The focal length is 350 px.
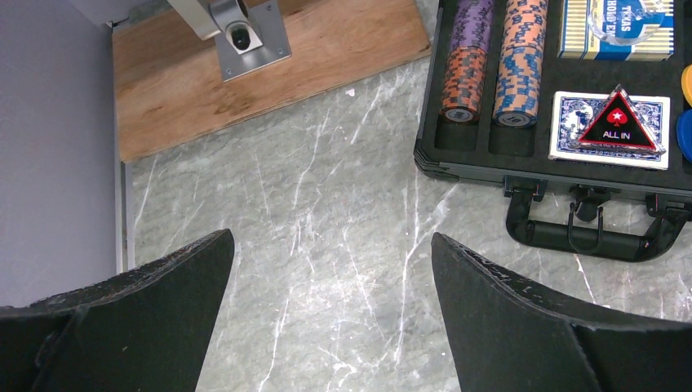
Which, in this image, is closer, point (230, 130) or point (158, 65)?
point (230, 130)

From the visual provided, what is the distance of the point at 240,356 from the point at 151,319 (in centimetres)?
34.7

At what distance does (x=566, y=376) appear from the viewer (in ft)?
0.197

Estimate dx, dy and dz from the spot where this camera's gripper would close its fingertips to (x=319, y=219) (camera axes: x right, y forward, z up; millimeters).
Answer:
(-24, 263, -7)

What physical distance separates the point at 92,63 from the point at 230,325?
469 mm

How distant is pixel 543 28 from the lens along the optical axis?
0.341 m

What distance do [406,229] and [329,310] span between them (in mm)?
123

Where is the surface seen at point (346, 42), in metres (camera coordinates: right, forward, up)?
(0.002, 0.448, 0.199)

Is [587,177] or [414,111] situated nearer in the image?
[587,177]

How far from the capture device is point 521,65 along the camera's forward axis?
12.99 inches

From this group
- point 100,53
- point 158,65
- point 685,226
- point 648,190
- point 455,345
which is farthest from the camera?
point 100,53

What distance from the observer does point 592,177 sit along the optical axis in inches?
12.09

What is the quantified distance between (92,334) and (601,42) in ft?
1.393

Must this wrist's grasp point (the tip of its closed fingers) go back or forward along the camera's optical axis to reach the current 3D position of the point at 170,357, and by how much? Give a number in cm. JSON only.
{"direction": "back", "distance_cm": 5.2}

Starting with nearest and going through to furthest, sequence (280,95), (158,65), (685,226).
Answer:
(685,226), (280,95), (158,65)

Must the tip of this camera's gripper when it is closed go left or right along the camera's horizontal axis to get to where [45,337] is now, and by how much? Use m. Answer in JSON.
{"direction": "left", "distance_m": 0.043}

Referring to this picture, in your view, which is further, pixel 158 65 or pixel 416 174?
pixel 158 65

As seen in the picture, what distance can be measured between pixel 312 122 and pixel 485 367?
38.7cm

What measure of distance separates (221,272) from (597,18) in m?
0.400

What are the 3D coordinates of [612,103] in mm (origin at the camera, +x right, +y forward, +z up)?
(237, 309, 84)

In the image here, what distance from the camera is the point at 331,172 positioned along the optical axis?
0.423 meters

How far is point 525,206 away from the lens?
0.332m

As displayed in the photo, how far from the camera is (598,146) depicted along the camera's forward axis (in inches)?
11.98

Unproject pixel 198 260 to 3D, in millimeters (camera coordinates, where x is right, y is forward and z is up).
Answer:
(-48, 116, -21)

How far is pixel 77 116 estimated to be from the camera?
1.634 feet

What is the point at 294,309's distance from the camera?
39.3cm

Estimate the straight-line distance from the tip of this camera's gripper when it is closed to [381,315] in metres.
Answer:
0.250
